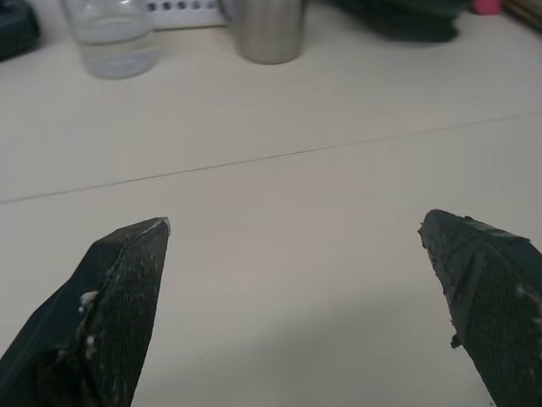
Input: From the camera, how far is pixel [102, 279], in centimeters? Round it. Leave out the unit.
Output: 7
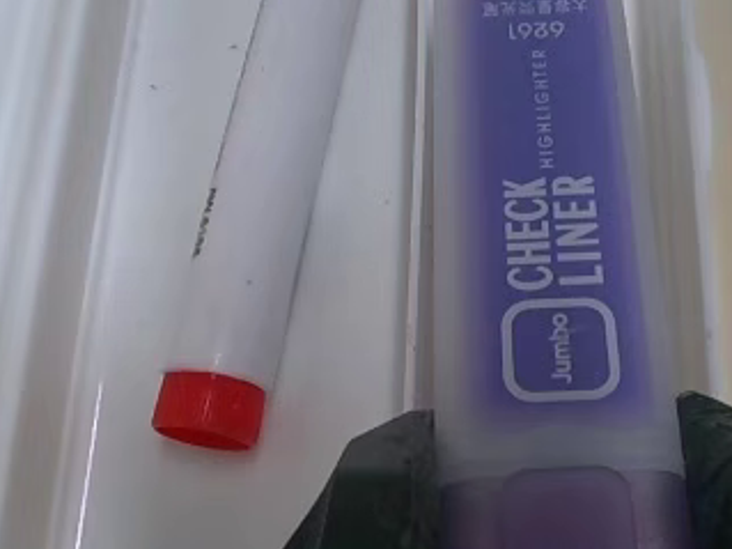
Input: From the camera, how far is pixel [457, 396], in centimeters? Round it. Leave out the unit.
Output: 9
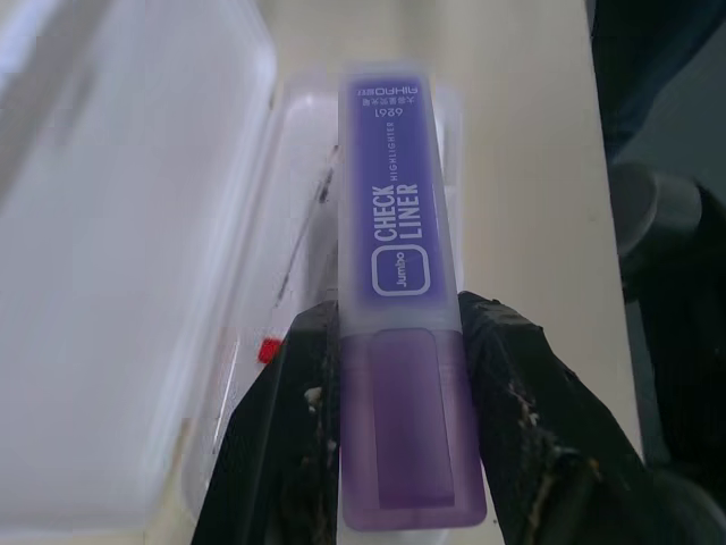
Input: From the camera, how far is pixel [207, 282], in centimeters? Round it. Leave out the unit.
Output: 17
